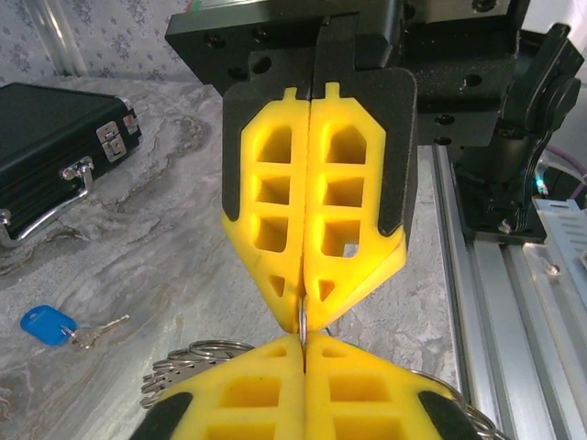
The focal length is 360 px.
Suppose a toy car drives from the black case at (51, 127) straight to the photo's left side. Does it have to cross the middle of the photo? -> No.
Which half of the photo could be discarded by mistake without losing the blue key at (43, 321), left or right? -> Right.
